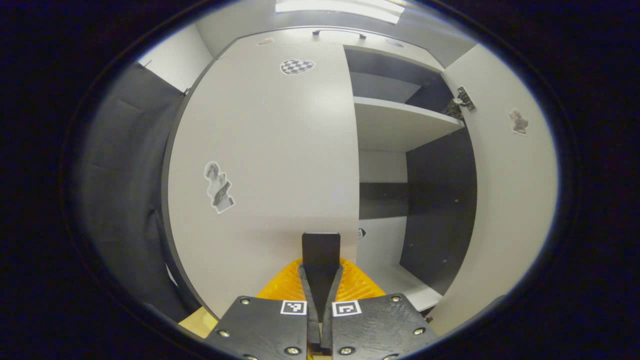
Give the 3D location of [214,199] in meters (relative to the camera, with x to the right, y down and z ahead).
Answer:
(-0.123, 0.022, 0.159)

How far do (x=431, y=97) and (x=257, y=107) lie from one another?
1.378 ft

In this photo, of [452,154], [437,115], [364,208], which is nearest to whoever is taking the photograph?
[437,115]

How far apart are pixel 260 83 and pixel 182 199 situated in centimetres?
21.1

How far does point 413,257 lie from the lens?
0.404 m

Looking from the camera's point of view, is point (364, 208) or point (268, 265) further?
point (364, 208)

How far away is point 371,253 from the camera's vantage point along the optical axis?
47.7cm

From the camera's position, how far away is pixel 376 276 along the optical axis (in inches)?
16.73

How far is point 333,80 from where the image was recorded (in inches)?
6.73

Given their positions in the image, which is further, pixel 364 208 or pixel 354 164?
pixel 364 208

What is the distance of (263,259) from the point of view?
0.511 feet

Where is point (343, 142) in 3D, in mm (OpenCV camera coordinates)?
(26, -49, 164)

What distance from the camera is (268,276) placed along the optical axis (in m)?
0.154

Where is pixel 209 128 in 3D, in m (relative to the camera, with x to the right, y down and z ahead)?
(-0.146, -0.082, 0.164)

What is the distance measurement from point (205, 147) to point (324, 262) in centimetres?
20.2

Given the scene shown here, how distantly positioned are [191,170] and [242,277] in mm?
170

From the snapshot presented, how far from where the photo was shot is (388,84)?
0.321 metres

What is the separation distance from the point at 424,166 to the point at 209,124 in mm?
510

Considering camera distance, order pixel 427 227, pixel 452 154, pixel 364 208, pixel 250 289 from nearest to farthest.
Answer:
pixel 250 289 < pixel 452 154 < pixel 427 227 < pixel 364 208

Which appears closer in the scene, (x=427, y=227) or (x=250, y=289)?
(x=250, y=289)

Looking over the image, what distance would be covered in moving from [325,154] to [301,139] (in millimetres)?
32

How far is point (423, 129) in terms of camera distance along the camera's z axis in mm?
278

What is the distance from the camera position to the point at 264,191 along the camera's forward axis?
0.161 m
